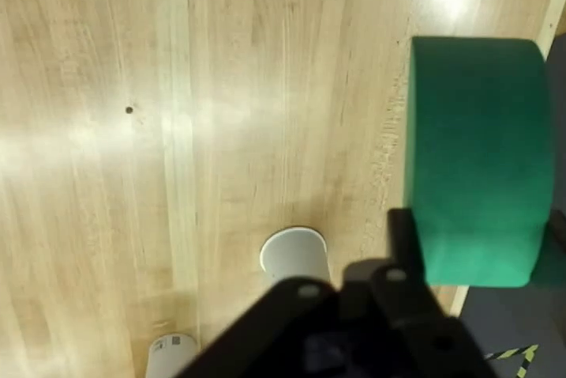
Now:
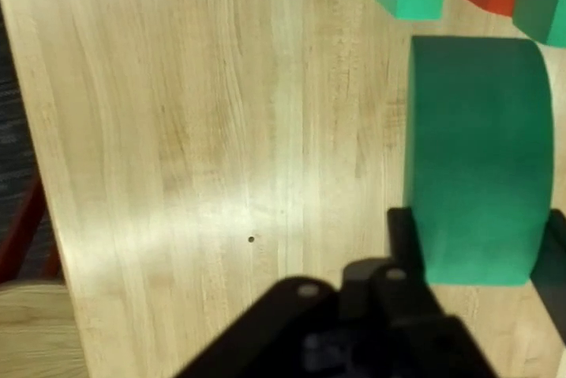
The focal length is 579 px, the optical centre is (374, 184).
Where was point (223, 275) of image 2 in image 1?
[99, 152]
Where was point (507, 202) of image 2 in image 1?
moved
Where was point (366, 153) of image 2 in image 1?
[265, 13]
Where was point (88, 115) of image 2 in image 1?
out of view
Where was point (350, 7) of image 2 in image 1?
out of view
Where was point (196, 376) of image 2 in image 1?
on the gripper
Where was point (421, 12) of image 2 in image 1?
out of view
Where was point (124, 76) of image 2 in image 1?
out of view
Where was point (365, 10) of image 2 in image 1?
out of view
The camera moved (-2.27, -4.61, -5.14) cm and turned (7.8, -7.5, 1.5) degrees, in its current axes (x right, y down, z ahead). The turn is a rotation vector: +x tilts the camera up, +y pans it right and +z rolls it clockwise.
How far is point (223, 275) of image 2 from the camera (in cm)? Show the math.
Match in image 1: (99, 152)
Lens distortion: small
With the camera's turn undone = (99, 152) rotated by (-7.8, 7.5, -1.5) degrees = (187, 237)
Parallax in y = 237 - 275 = -38 px
Pixels from centre = 237 - 184 = 53 px
Depth = (focal length × move down - pixels from centre × move ahead) / parallax = (579 × (-4.61) - 53 × (-5.14)) / (-38) = (-2669.19 - (-272.42)) / (-38) = -2396.77 / (-38) = 63.1 cm
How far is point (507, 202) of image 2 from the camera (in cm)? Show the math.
Match in image 1: it moved, so can't triangulate
Estimated depth ≈ 15.5 cm
